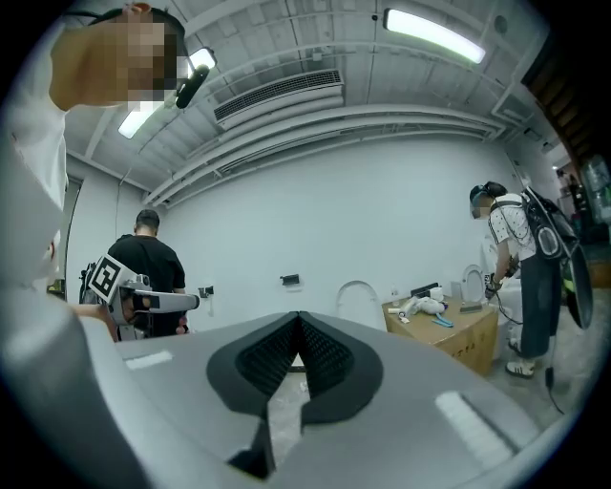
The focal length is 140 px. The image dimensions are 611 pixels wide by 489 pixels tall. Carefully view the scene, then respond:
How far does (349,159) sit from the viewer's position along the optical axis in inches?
59.99

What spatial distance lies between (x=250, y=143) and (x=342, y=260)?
5.318 feet

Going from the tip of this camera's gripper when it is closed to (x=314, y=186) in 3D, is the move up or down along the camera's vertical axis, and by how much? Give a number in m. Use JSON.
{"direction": "up", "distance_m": 0.670}

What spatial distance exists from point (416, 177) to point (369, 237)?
3.143 feet

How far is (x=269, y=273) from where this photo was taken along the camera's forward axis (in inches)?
58.80

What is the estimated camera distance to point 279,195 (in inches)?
63.74

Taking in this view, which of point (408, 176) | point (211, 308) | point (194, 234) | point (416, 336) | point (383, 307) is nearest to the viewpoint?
point (416, 336)

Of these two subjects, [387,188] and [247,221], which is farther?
[247,221]

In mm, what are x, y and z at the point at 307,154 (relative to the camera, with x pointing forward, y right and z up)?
(1639, 54, 1093)

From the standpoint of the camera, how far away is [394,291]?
3.661 feet

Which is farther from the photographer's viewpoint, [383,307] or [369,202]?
[369,202]

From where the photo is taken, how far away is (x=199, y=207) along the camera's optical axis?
6.081 ft

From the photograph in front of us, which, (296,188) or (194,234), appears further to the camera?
(194,234)

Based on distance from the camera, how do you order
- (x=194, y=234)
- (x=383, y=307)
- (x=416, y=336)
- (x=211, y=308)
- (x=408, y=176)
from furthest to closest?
(x=194, y=234)
(x=211, y=308)
(x=408, y=176)
(x=383, y=307)
(x=416, y=336)

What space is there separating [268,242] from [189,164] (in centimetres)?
137.9

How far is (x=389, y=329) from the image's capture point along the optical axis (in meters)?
0.918

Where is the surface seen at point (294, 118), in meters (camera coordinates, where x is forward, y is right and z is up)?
(1.157, -0.088, 1.200)

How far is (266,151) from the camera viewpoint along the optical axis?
1.587 meters

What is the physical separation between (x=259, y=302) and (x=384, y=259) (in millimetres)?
1369

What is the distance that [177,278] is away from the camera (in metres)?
0.716

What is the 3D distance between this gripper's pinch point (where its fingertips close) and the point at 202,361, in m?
0.073

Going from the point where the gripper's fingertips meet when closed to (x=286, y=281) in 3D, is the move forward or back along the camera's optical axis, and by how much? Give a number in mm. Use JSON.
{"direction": "forward", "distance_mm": 1304}

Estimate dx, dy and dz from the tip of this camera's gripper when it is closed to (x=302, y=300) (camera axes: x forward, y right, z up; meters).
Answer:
(1.282, -0.007, -0.538)

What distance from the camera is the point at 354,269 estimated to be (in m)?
1.332

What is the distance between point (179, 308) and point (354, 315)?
115.7 cm

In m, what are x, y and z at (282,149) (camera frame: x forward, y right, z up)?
(1.617, -0.268, 1.156)

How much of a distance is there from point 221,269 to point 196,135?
173.5 centimetres
